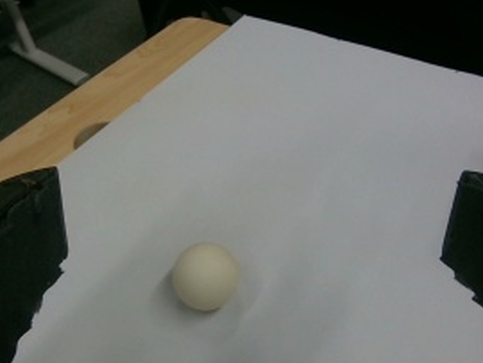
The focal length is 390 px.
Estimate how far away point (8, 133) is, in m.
1.346
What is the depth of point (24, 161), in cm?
36.8
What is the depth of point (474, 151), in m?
0.316
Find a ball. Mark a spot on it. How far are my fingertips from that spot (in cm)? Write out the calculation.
Where the fingertips would meet: pixel (251, 195), depth ≈ 11.4 cm
Ball: pixel (206, 276), depth ≈ 21.8 cm
Ahead = object depth − fingertip depth = 21.8 − 11.4 = 10.4 cm
Right of the fingertips ≈ -1.6 cm
Down from the fingertips ≈ 5.2 cm
Distance = √(ahead² + right² + down²) = √(10.4² + (-1.6)² + 5.2²) = 11.7 cm
